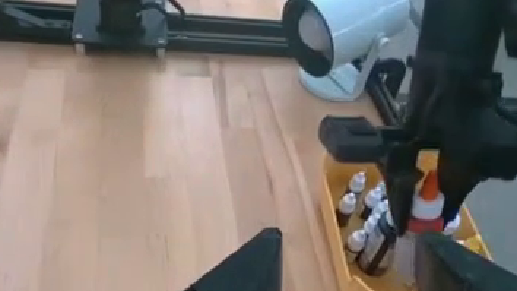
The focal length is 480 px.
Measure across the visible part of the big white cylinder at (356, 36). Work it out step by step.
Real span ≈ 17.2 cm
Endpoints: (295, 58), (410, 18)
Span in the image = √((410 − 295)² + (58 − 18)²) = 122 px
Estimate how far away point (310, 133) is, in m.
0.65
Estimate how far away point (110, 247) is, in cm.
46.4
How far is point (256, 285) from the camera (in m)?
0.08
